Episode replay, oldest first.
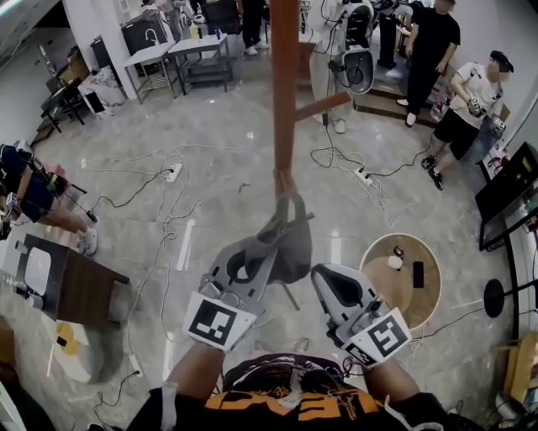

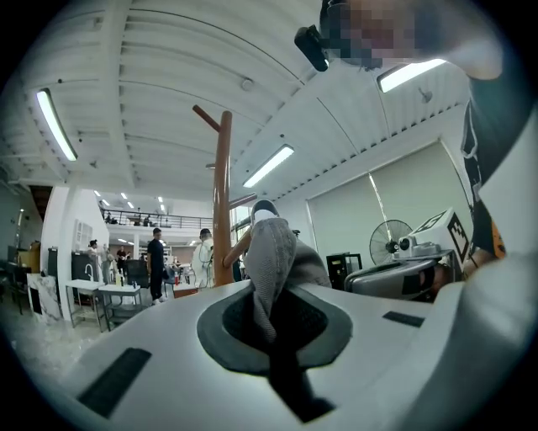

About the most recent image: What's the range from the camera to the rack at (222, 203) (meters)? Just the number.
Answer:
0.2
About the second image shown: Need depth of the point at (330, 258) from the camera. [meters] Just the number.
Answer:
2.3
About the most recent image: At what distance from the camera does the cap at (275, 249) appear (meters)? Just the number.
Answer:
0.1
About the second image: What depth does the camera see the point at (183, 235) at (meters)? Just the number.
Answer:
4.5
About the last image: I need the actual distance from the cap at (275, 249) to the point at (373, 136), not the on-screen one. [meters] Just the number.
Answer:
2.9
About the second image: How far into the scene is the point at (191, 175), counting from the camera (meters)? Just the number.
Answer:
2.3
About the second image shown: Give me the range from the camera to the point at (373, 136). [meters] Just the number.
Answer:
1.7
